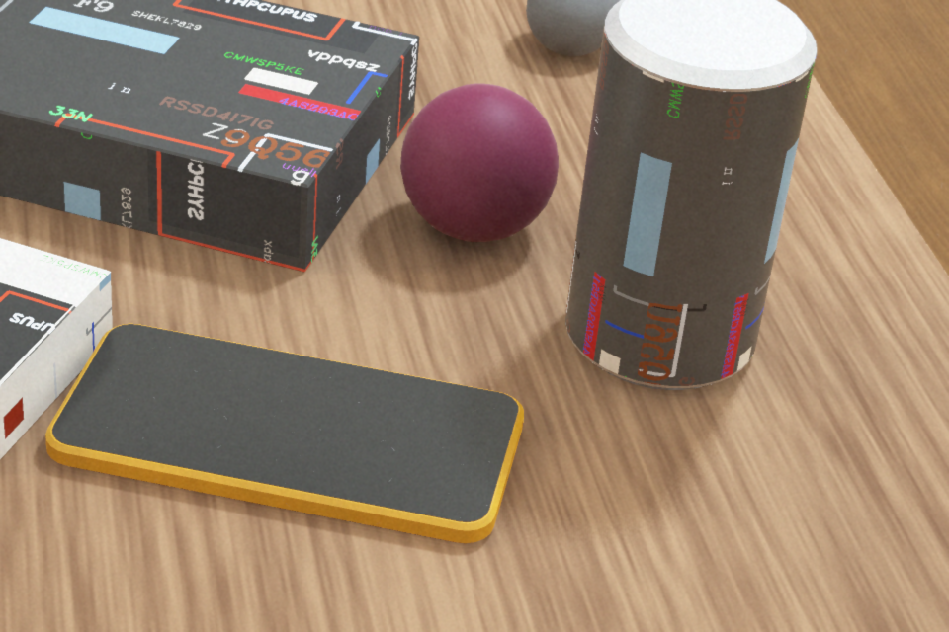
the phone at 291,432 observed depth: 62.1 centimeters
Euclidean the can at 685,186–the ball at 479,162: 9.9 centimeters
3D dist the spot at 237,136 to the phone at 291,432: 13.2 centimeters
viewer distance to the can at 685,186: 61.5 centimeters
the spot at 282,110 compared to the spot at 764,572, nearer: the spot at 764,572
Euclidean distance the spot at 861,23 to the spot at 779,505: 184.3 centimeters
